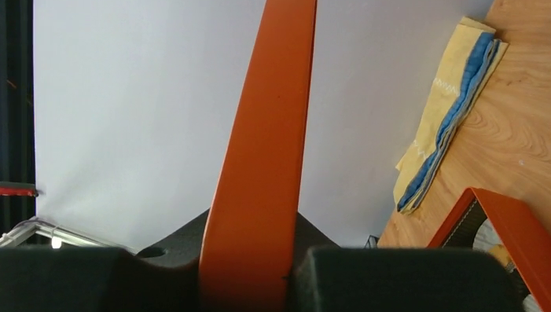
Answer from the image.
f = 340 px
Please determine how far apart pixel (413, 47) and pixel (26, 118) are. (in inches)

90 in

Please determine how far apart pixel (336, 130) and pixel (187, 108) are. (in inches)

14 in

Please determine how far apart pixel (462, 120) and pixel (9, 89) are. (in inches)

94 in

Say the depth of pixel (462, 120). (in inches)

23 in

